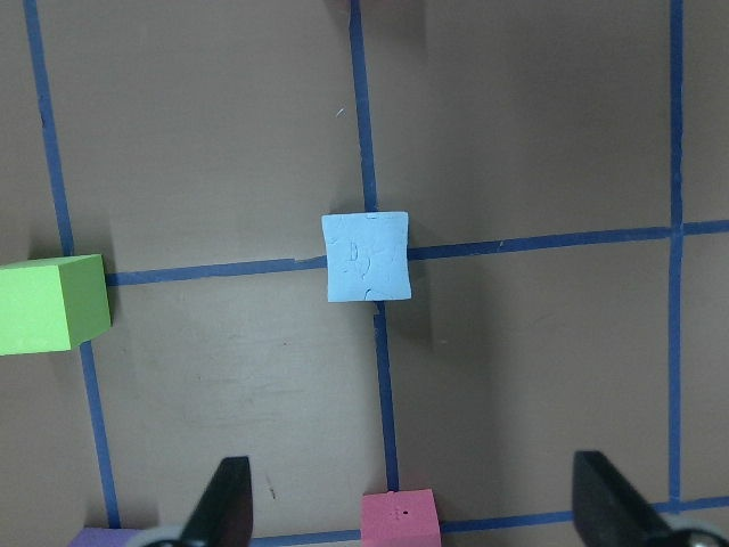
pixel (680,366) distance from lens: 43.5 cm
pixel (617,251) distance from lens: 42.0 cm
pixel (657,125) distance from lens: 40.6 cm
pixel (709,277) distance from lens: 42.4 cm
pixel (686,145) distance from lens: 40.9 cm
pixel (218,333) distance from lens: 42.7 cm
